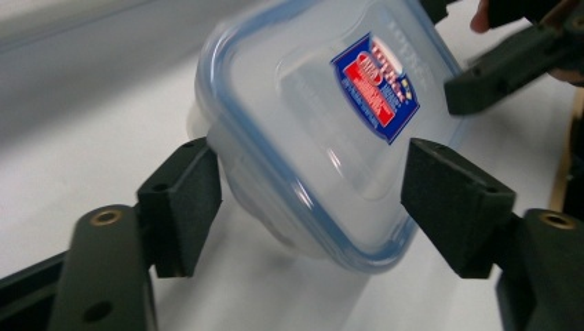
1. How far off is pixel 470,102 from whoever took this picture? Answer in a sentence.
Pixel 470,102 is at a depth of 129 mm.
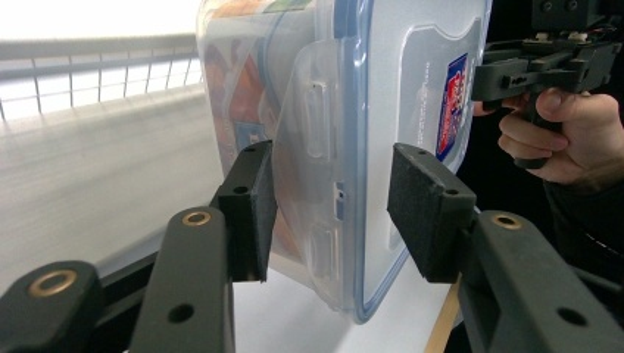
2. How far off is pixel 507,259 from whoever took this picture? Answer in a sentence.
Pixel 507,259 is at a depth of 63 mm.
